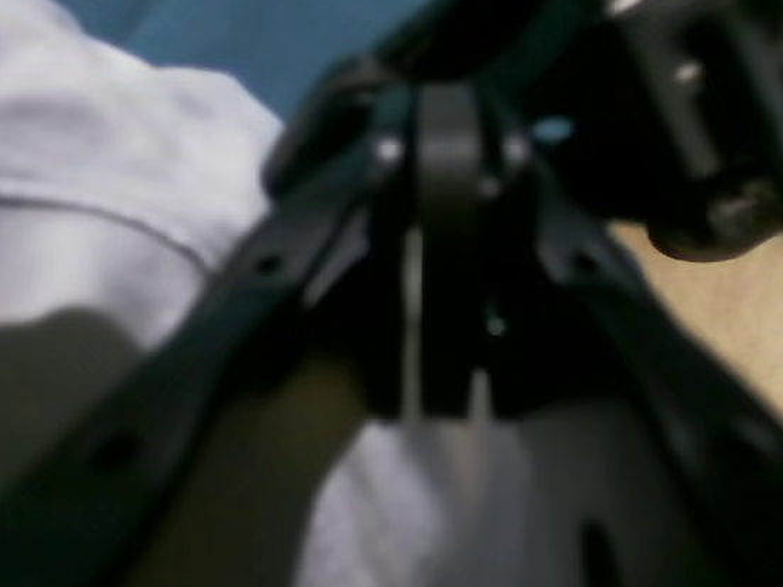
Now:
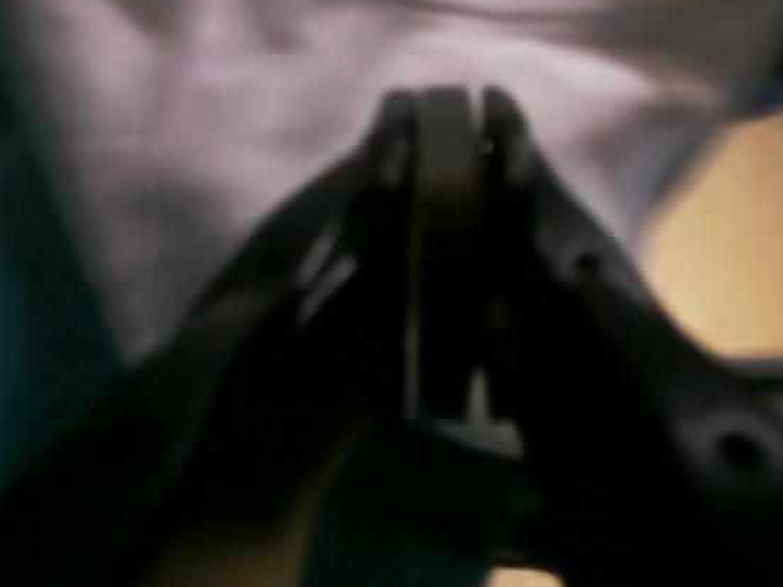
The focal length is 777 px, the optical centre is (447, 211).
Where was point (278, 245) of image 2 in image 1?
on the gripper
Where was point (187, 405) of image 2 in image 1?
on the gripper
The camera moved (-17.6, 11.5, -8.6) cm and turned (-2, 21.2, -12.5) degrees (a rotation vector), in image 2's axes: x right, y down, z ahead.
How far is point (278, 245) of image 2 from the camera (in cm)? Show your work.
In image 1: it moves with the camera, so can't triangulate
Estimated depth ≈ 8.7 cm
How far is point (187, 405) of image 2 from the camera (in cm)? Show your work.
In image 1: it moves with the camera, so can't triangulate
Estimated depth ≈ 6.7 cm
